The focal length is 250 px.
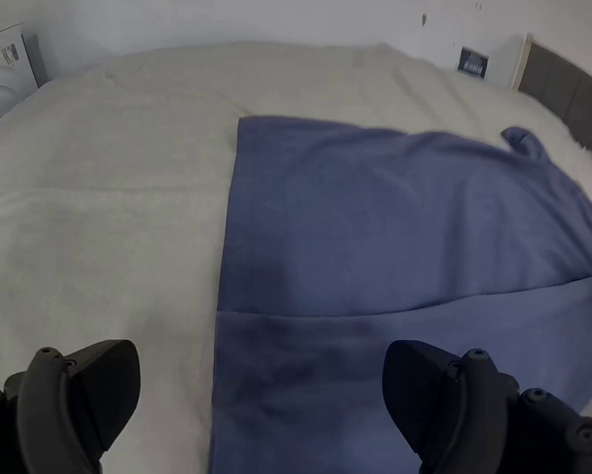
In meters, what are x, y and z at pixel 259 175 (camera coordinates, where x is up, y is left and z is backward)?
(0.053, 0.031, -0.214)

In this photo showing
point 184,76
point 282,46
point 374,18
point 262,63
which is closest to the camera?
point 184,76

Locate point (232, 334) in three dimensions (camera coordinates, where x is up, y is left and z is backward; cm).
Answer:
(-5.6, 3.5, -13.6)

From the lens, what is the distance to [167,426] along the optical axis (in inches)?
3.89

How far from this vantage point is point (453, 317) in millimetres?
156

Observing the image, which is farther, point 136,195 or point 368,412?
point 136,195

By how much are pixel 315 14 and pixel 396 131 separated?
746mm

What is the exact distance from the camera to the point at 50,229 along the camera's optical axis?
15.3 centimetres

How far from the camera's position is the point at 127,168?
0.676ft

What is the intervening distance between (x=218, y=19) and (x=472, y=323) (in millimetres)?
1021

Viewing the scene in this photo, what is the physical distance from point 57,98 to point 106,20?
1.757ft

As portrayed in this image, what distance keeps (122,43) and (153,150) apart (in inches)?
35.57

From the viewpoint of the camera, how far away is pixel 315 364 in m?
0.132

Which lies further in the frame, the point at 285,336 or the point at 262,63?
the point at 262,63

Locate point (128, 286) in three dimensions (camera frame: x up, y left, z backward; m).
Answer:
(-0.034, 0.108, -0.141)

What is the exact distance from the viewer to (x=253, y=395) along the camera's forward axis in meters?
0.118

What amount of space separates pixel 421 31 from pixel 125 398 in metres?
1.206

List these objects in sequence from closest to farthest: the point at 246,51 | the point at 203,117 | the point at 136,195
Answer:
the point at 136,195
the point at 203,117
the point at 246,51

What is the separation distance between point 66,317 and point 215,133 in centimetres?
22.5

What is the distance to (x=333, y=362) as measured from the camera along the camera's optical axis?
133mm

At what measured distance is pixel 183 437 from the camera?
97 millimetres

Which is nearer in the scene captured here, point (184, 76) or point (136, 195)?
point (136, 195)

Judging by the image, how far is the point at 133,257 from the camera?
0.153 metres
